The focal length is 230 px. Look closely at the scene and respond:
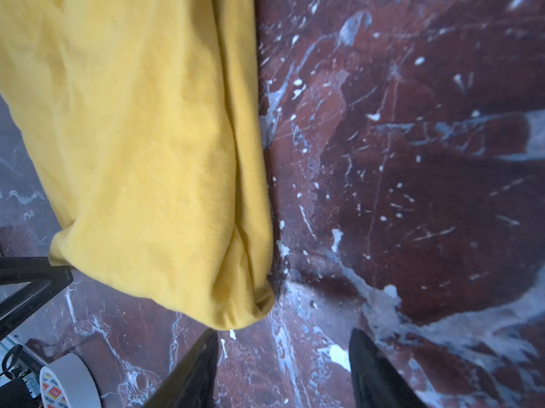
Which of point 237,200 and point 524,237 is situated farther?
point 237,200

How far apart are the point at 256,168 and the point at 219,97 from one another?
1.35 inches

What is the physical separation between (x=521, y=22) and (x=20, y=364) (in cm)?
64.2

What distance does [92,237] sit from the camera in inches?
6.41

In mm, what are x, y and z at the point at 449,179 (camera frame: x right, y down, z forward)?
(62, -8, 79)

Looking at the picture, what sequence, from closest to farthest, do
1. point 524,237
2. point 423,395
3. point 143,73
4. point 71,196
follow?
1. point 524,237
2. point 423,395
3. point 143,73
4. point 71,196

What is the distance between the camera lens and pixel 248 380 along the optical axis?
0.144 metres

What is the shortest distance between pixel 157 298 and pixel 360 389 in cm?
11.7

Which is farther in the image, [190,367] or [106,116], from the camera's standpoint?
[106,116]

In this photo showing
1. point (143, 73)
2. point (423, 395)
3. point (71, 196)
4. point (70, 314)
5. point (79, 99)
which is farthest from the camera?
point (70, 314)

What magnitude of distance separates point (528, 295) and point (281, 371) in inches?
4.50

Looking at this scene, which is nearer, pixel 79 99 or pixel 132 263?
pixel 132 263

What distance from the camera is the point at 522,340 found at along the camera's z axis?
75 millimetres

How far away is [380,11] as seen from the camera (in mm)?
83

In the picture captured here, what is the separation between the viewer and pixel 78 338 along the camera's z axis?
0.276 m

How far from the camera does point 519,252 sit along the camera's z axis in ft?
0.238

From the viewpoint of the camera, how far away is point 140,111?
0.425 ft

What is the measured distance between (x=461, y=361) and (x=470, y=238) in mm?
45

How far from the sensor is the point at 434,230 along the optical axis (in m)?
0.084

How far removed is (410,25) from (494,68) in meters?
0.029

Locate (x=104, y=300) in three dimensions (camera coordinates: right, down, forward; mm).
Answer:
(-159, 86, 227)

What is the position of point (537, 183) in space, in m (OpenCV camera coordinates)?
(0.081, -0.006, 0.068)

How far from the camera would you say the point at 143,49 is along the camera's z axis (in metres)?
0.122
